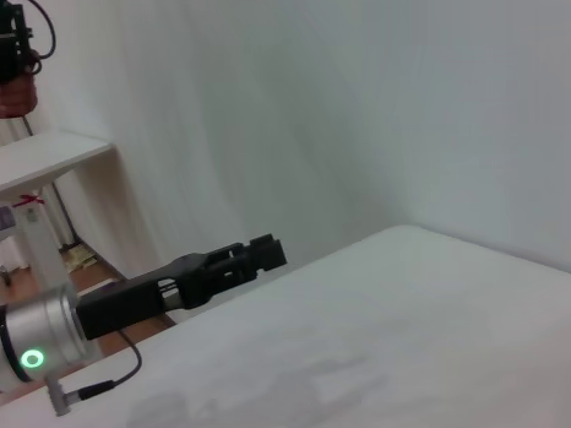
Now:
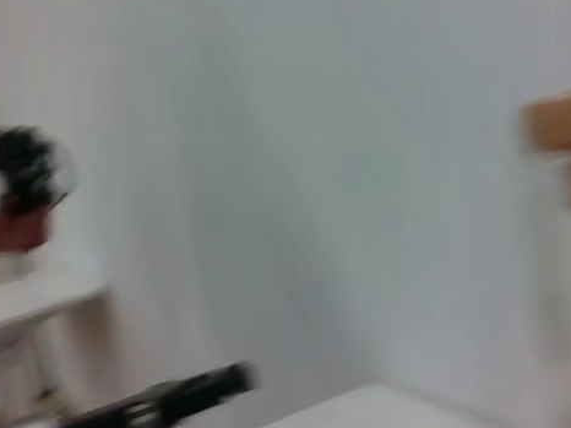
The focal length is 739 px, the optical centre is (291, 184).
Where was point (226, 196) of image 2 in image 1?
[221, 46]
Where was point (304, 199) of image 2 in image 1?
[306, 44]
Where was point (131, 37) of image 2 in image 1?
out of view
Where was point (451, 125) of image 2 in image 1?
out of view
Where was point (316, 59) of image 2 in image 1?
out of view
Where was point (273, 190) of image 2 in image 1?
[272, 36]
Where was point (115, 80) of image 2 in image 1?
out of view
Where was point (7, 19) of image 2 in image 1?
out of view
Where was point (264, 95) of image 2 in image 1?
out of view
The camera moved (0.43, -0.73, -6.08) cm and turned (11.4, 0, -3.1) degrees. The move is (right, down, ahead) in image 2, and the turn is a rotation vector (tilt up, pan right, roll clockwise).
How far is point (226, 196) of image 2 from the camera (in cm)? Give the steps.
In image 1: (221, 46)
Lens distortion: small
Without the rotation = (221, 46) rotated by (-11.4, 0, 3.1) degrees = (226, 191)
Shift in y = 191 − 196 = -5 px, too small to triangulate
Depth by eye ≈ 121.6 cm
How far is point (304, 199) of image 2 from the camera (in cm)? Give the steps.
In image 1: (306, 44)
Lens distortion: small
Without the rotation = (306, 44) rotated by (-11.4, 0, 3.1) degrees = (309, 194)
Shift in x = 309 − 304 = 5 px, too small to triangulate
Depth by eye ≈ 100.1 cm
